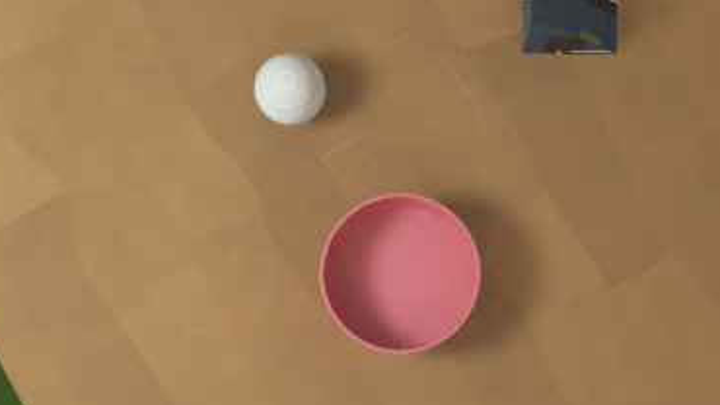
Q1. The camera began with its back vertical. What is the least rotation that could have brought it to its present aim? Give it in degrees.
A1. approx. 79°

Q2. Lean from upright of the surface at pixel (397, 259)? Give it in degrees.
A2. approx. 90°

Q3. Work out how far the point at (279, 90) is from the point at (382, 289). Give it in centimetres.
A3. approx. 13 centimetres

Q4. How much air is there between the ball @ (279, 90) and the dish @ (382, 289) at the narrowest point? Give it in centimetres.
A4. approx. 6 centimetres

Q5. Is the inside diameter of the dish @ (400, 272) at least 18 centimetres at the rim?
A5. no

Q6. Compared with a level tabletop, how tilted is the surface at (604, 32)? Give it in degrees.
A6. approx. 49°

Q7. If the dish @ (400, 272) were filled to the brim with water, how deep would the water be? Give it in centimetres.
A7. approx. 3 centimetres

